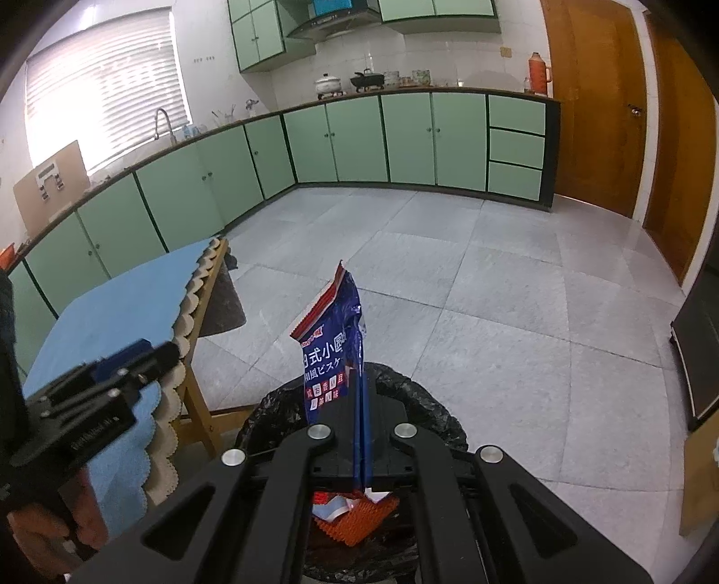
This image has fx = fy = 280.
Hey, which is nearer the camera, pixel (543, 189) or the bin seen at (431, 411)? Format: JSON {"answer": "bin seen at (431, 411)"}
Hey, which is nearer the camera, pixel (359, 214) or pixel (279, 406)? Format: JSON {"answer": "pixel (279, 406)"}
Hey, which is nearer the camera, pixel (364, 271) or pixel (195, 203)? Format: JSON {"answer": "pixel (364, 271)"}
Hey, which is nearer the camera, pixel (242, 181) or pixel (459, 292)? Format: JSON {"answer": "pixel (459, 292)"}
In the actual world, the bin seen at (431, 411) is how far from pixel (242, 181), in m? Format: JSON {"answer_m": 2.11}
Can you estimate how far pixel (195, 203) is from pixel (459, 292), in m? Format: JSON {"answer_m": 1.72}
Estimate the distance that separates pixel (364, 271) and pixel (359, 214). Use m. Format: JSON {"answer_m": 0.65}
